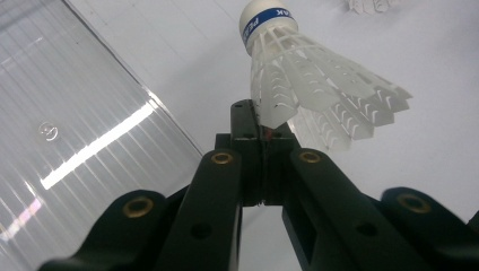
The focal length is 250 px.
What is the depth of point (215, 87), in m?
0.217
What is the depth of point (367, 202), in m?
0.061
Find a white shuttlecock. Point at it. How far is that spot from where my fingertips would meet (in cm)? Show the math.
Where the fingertips would meet: at (250, 125), depth ≈ 10.8 cm
White shuttlecock: at (314, 90), depth ≈ 8.8 cm
Ahead = object depth - fingertip depth = 8.8 - 10.8 = -2.0 cm
Right of the fingertips ≈ 2.2 cm
Down from the fingertips ≈ -1.1 cm
Distance = √(ahead² + right² + down²) = √((-2.0)² + 2.2² + (-1.1)²) = 3.2 cm
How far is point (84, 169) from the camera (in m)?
0.196
